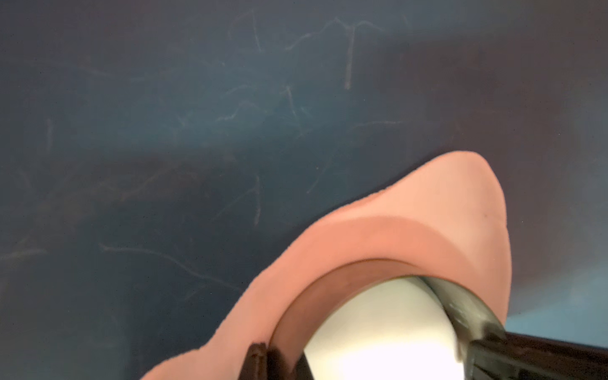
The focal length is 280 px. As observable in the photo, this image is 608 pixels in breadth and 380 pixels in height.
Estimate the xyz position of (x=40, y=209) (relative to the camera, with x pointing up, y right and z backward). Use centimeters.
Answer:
(-0.5, -7.3, -7.1)

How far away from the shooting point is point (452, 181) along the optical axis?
0.375 feet

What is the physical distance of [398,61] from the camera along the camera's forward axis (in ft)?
0.351

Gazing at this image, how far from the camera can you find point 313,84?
0.096 meters

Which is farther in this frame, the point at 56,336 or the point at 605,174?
the point at 605,174

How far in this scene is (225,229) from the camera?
8.7 cm

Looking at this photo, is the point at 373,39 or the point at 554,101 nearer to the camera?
the point at 373,39

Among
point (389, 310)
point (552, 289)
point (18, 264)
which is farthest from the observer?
point (552, 289)

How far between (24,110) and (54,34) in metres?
0.021

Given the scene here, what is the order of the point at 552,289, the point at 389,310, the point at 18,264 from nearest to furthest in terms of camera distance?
1. the point at 18,264
2. the point at 389,310
3. the point at 552,289

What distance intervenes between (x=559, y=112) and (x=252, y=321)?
0.148m

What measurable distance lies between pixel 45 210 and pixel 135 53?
0.049 m

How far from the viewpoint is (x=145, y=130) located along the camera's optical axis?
80mm

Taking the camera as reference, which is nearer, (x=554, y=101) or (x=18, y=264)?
(x=18, y=264)

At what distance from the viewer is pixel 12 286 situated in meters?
0.069

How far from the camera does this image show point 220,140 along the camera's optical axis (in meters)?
0.086

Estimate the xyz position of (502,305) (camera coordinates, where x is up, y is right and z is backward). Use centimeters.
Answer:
(-4.4, 7.9, -12.2)

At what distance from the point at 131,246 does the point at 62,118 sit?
39mm

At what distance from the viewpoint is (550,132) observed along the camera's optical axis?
0.130m

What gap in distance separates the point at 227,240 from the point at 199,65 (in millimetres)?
51

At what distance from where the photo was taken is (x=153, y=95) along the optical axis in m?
0.080

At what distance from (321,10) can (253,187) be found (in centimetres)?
6.0

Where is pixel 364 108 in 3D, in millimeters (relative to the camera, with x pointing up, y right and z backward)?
(27, 21, -103)
